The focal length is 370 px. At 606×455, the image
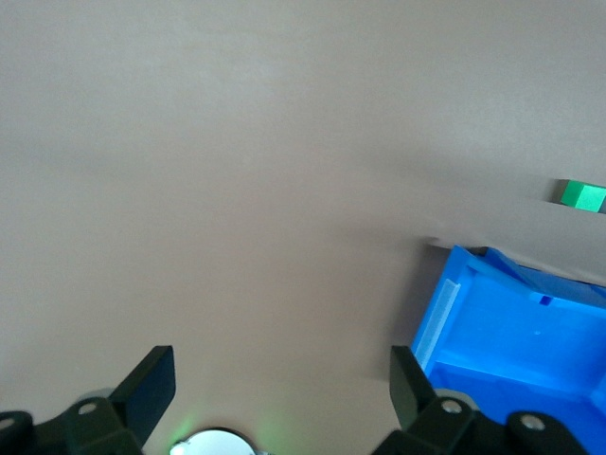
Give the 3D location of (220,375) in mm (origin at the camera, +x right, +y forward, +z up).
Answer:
(-157, 674, -266)

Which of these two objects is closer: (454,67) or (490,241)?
(454,67)

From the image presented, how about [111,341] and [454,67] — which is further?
[111,341]

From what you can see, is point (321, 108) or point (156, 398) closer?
point (156, 398)

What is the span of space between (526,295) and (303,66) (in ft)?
1.350

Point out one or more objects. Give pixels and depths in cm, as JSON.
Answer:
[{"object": "blue bin", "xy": [515, 332], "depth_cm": 61.4}, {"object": "green cube", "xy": [579, 196], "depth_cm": 51.1}]

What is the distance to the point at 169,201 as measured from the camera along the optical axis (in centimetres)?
57.3

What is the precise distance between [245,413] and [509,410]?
460 mm

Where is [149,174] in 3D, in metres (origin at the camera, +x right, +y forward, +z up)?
(-0.240, 0.561, 0.087)

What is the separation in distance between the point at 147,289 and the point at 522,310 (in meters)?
0.629

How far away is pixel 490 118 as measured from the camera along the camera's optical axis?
513 mm

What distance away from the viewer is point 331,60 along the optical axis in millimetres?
499

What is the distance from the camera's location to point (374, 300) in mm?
611

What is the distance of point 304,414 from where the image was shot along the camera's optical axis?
69.4 cm

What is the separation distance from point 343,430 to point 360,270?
338 millimetres

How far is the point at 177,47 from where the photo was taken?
1.649 ft

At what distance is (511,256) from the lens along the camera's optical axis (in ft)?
1.889

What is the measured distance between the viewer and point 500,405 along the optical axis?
580 mm
